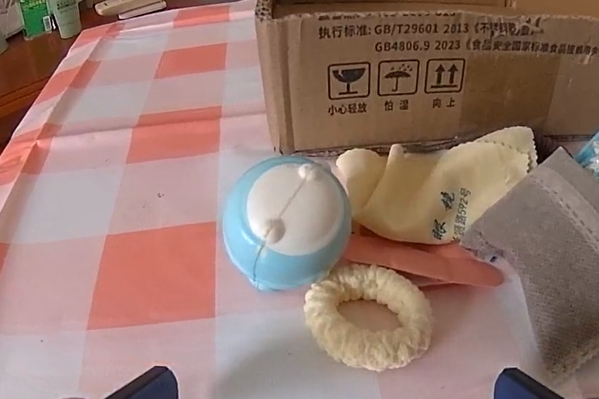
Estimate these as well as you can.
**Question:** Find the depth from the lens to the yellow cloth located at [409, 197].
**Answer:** About 20.9 cm from the camera.

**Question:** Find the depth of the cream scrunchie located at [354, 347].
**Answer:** About 16.4 cm from the camera.

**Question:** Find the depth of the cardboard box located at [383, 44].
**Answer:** About 21.1 cm from the camera.

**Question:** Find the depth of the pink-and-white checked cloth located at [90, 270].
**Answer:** About 20.1 cm from the camera.

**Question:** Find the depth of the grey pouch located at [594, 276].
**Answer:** About 16.3 cm from the camera.

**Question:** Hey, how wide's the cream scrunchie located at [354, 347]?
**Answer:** 4.6 cm wide.

